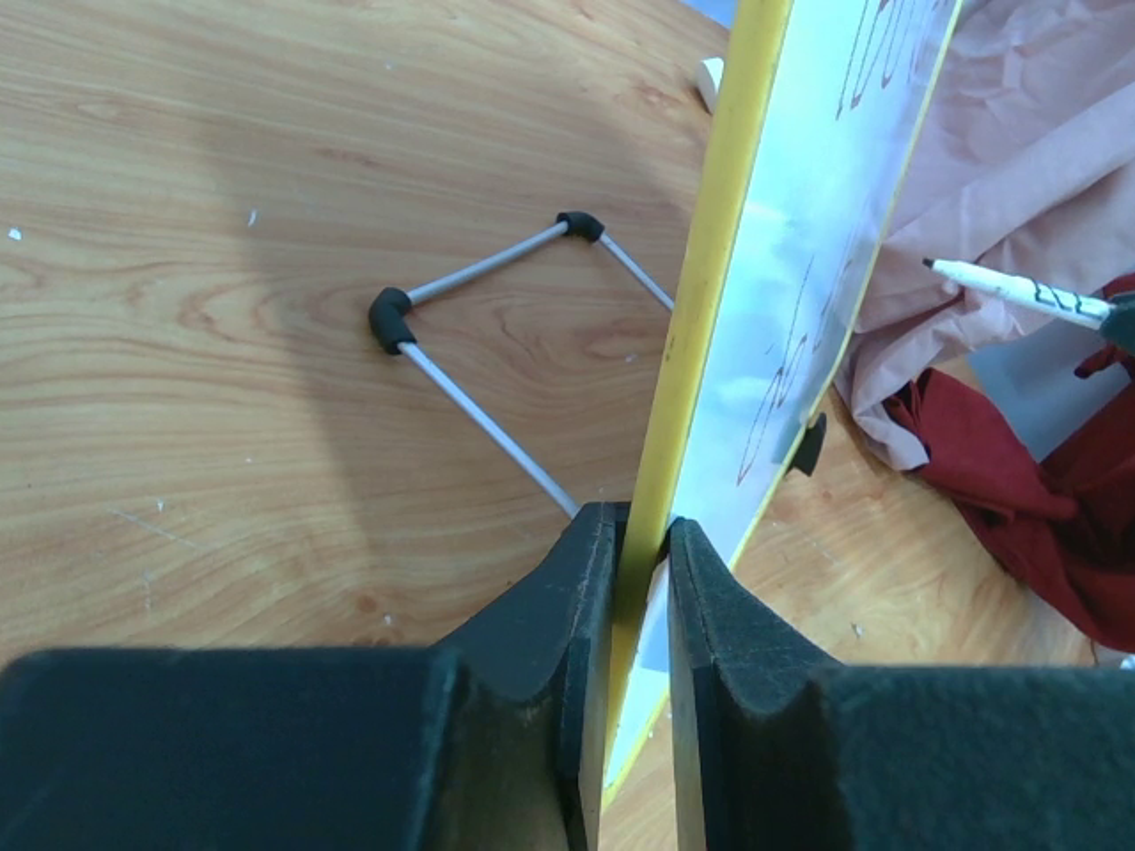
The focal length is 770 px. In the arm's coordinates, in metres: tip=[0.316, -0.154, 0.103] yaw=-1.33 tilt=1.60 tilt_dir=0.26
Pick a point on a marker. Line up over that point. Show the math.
Marker: pixel (1066, 305)
Going straight down, the gripper lands at: (641, 528)
Gap right in the image ≈ 0.150 m
Gap up in the image ≈ 0.137 m
Image right, in the arm's axes = (cos(yaw), sin(yaw)) = (cos(-1.33), sin(-1.33)) = (0.238, -0.971)
Image up, in the arm's axes = (-sin(yaw), cos(yaw)) = (0.971, 0.238)
Move = gap right × image right + gap up × image up = 0.150 × (0.238, -0.971) + 0.137 × (0.971, 0.238) = (0.169, -0.113) m
Goal = tip + move = (0.316, -0.154) + (0.169, -0.113) = (0.485, -0.267) m
Distance to move = √(0.169² + (-0.113)²) = 0.203 m
Lined up to begin with (within 0.02 m)? 0.203 ≥ 0.02, so no
